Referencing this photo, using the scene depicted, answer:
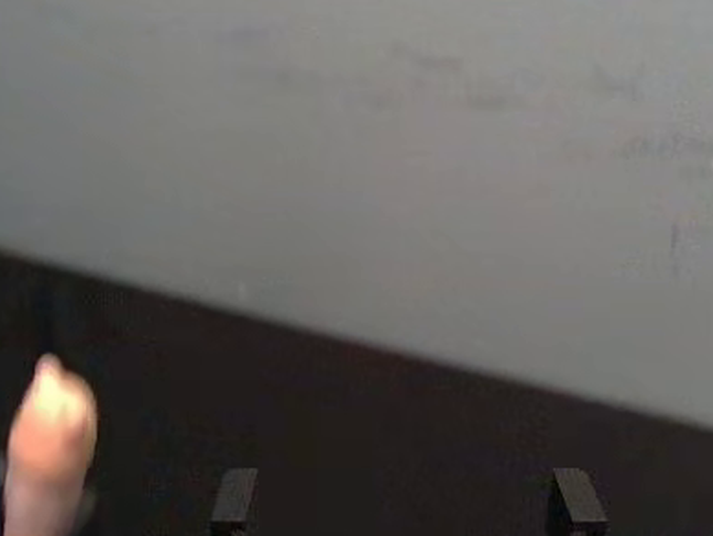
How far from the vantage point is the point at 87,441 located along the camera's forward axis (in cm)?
15.3

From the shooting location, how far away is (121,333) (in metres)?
0.441

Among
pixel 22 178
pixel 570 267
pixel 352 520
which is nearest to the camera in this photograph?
pixel 352 520

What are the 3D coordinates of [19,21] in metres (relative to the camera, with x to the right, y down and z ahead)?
(-0.208, -0.152, 0.446)

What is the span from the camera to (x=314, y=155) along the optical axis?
42.4 centimetres

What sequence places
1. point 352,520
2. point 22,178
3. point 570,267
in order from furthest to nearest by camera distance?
point 22,178
point 570,267
point 352,520

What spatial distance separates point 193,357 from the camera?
0.427 m

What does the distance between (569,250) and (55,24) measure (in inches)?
13.15

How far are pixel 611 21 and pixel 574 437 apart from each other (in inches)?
8.58

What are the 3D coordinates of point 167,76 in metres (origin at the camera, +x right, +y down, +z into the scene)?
(-0.112, -0.114, 0.431)

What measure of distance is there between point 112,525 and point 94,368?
11.8cm

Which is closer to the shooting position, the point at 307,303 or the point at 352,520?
the point at 352,520

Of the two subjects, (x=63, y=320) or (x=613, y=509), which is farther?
(x=63, y=320)

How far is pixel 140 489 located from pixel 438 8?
277mm

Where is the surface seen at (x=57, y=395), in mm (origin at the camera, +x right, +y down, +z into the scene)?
(-62, 26, 150)

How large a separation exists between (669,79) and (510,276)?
13.6 centimetres

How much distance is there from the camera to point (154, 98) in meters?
0.440

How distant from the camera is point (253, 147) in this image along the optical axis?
43.4 cm

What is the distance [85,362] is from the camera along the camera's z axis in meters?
0.415

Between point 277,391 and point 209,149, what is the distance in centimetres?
15.4

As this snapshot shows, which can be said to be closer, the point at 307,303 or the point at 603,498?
the point at 603,498

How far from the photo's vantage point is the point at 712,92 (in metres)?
0.346

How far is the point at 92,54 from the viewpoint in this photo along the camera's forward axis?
440mm
